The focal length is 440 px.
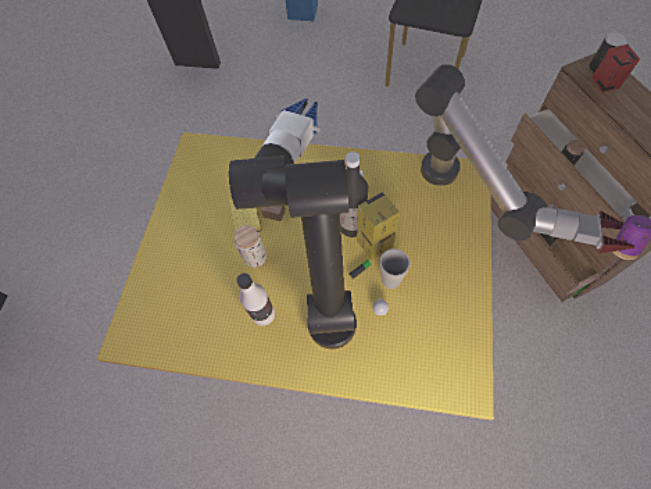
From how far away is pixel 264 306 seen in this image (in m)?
1.013

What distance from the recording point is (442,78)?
3.352ft

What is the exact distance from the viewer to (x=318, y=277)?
871 mm

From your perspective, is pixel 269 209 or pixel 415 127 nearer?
pixel 269 209

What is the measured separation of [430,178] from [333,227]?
569mm

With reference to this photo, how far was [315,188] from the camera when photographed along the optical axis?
2.333ft

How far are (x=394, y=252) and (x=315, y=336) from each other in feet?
0.914

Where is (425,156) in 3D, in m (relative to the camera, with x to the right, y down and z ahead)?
(0.291, -0.255, 1.276)

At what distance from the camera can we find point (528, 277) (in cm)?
210.0

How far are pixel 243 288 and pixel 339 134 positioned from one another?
1804mm

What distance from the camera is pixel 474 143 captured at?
104.2 cm

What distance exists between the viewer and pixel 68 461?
72.65 inches

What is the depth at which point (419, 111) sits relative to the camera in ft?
8.516

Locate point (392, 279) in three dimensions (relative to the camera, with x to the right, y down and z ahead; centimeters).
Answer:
(16.2, 8.5, 106.4)

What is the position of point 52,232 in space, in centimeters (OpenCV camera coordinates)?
(-143.5, -6.2, 235.1)

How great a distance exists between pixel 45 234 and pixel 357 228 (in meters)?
1.972

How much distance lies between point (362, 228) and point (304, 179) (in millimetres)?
408

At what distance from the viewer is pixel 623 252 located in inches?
40.20

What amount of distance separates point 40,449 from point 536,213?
2.103 meters
